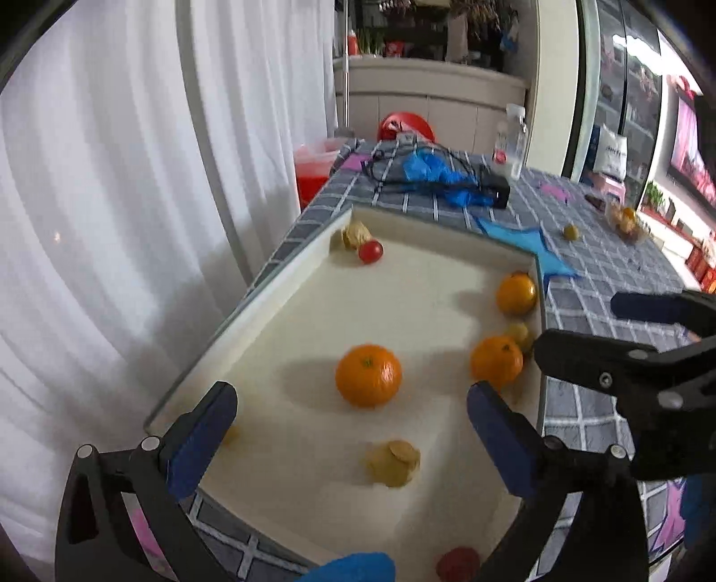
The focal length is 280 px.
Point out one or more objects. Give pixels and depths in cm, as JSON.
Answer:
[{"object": "cream tray", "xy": [277, 299], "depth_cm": 21.9}, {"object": "loose yellow fruit", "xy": [570, 232], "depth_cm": 29.7}]

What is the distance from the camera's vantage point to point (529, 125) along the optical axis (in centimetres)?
104.8

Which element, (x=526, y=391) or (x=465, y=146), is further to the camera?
(x=465, y=146)

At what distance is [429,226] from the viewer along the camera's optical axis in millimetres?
265

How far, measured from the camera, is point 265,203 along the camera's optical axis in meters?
0.762

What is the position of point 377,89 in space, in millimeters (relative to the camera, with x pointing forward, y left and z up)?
(1188, -145, 1212)

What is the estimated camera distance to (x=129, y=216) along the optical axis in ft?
1.159

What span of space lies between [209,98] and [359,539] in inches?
29.25

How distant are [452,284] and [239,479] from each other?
0.231 metres

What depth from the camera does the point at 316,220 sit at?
0.323m

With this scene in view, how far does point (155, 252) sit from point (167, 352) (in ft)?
0.716

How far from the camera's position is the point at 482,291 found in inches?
9.24

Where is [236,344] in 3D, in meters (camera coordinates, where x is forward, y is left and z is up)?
(0.186, 0.083, -0.028)

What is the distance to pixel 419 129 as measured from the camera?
3.749 feet

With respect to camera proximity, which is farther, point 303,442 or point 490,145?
point 490,145

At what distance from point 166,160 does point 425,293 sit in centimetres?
52.3

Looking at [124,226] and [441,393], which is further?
[124,226]

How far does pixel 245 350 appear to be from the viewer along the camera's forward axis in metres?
0.197
